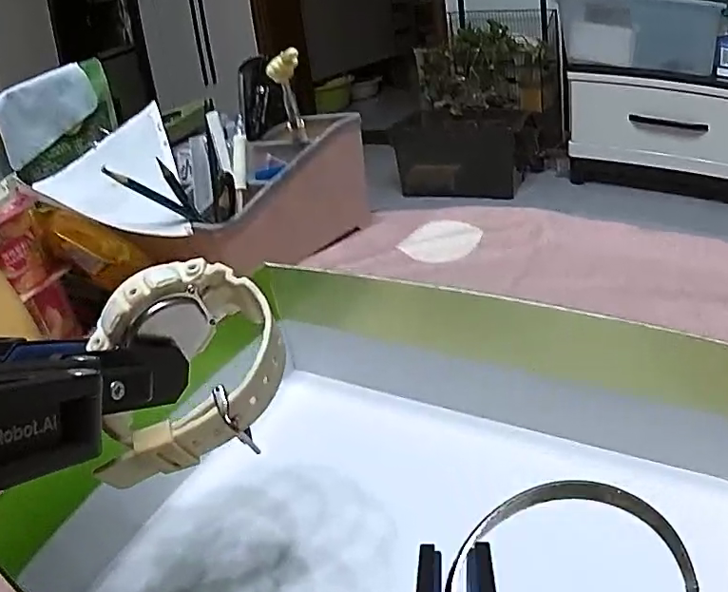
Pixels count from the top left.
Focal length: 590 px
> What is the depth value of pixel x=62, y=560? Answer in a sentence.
Pixel x=62, y=560 appears at a camera distance of 21.8 cm.
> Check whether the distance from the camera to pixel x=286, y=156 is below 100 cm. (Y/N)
Y
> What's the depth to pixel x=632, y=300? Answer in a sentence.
The range from the camera to pixel x=632, y=300 is 35.9 cm.
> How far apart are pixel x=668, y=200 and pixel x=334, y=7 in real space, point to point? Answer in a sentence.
The direct distance between pixel x=668, y=200 and pixel x=334, y=7 works out to 223.0 cm.
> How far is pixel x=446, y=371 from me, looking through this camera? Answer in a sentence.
The camera is separated from pixel x=446, y=371 by 27.9 cm.
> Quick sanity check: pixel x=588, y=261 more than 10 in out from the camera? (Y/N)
Y
